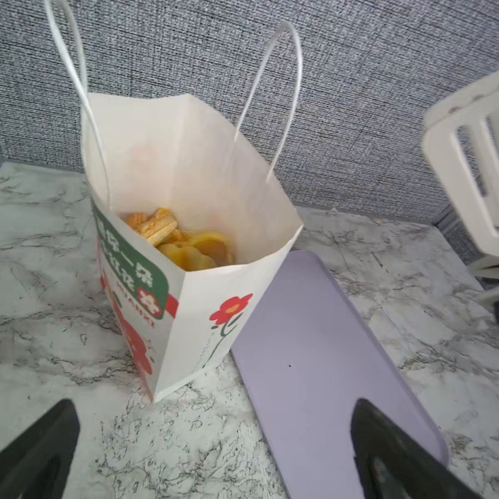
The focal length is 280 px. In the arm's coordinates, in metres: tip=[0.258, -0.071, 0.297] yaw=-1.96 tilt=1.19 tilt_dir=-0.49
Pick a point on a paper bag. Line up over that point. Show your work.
Paper bag: at (198, 337)
Going straight down, the gripper lands at: (144, 485)
Offset right in the picture ~ 0.023 m
Offset up in the picture ~ 0.087 m
Picture right, in the arm's axes = (cos(yaw), sin(yaw)) = (cos(-1.96), sin(-1.96)) = (-0.379, -0.925)
Picture up, in the arm's axes = (-sin(yaw), cos(yaw)) = (0.925, -0.379)
Move = offset right * picture right + offset up * picture up = 0.023 * (-0.379, -0.925) + 0.087 * (0.925, -0.379) = (0.072, -0.054) m
Goal = tip + move = (0.258, -0.071) + (0.072, -0.054) = (0.330, -0.125) m
Distance to move = sqrt(0.072**2 + (-0.054)**2) = 0.090 m
Lined up before the move (within 0.02 m)? 0.090 >= 0.02, so no
